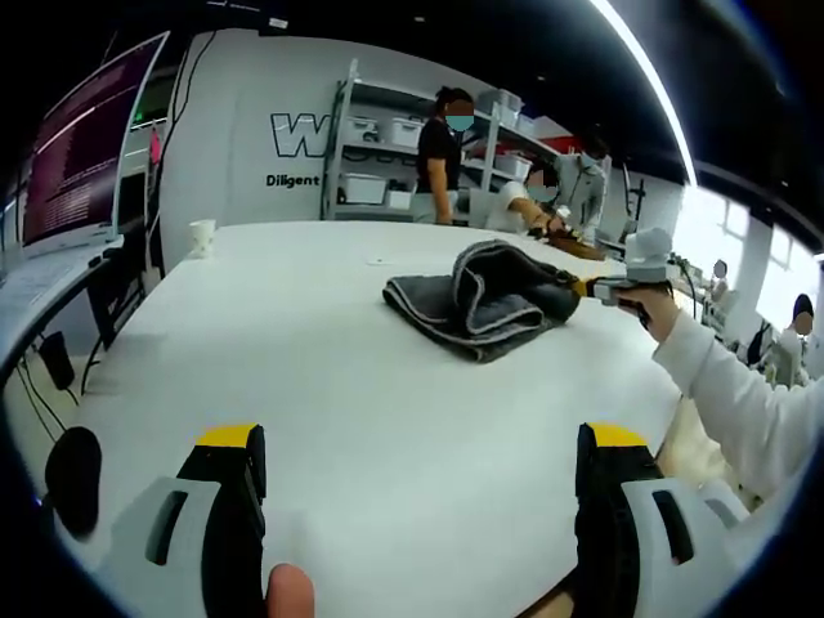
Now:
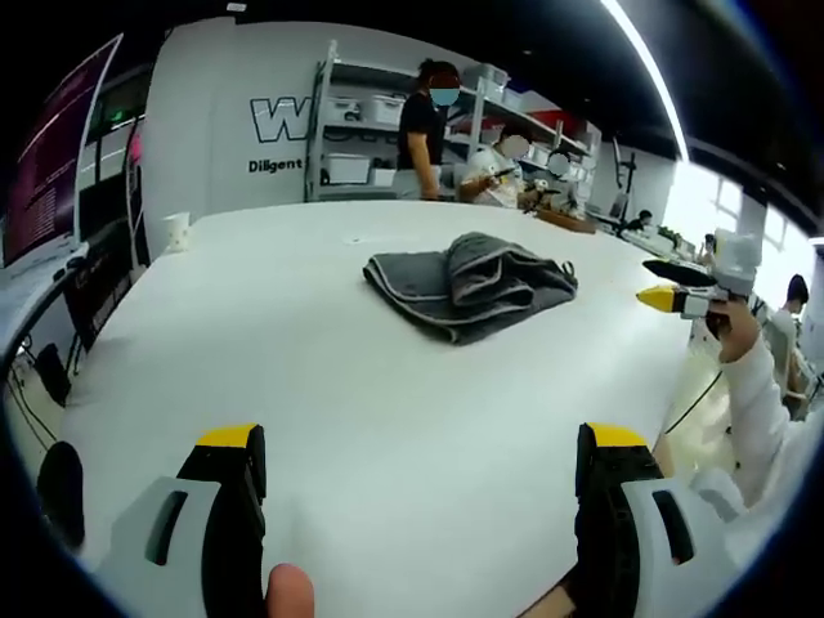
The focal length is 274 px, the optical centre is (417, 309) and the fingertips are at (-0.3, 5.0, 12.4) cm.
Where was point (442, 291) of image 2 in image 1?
[456, 310]
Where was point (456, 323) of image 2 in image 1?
[475, 343]
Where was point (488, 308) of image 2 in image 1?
[502, 329]
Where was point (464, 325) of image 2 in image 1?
[483, 345]
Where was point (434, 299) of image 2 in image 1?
[450, 319]
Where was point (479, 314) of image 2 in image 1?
[494, 335]
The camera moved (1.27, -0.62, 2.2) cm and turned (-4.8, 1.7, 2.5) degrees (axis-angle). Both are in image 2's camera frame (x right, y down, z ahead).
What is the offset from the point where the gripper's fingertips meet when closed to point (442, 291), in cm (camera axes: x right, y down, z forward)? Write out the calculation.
In image 1: (456, 310)
Lens distortion: small
Corrected for the turn = (456, 310) rotated by (4.8, -1.7, -2.5) degrees = (447, 286)
Shift in x = 447 − 442 = 5 px, too small to triangulate
Estimated depth ≈ 32.8 cm
Right of the camera = (x − centre x) × depth / focal length = (442 − 417) × 32.8 / 274 = 3.0 cm
Down from the camera = (y − centre y) × depth / focal length = (291 − 309) × 32.8 / 274 = -2.2 cm
Offset = (right, down, depth) − fingertips = (3.0, -2.2, 32.8) − (-0.3, 5.0, 12.4) = (3.3, -7.2, 20.4) cm
Between the fingers? no
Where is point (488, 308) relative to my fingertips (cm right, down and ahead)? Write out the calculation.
In image 1: (502, 329)
Lens distortion: small
Corrected for the turn = (502, 329) rotated by (4.8, -1.7, -2.5) degrees = (493, 302)
Shift in y = 302 − 308 = -6 px, too small to triangulate
Estimated depth ≈ 30.5 cm
Right of the camera ≈ 8.1 cm
Down from the camera ≈ -0.1 cm
Offset = (right, down, depth) − fingertips = (8.1, -0.1, 30.5) − (-0.3, 5.0, 12.4) = (8.4, -5.1, 18.1) cm
Between the fingers? no
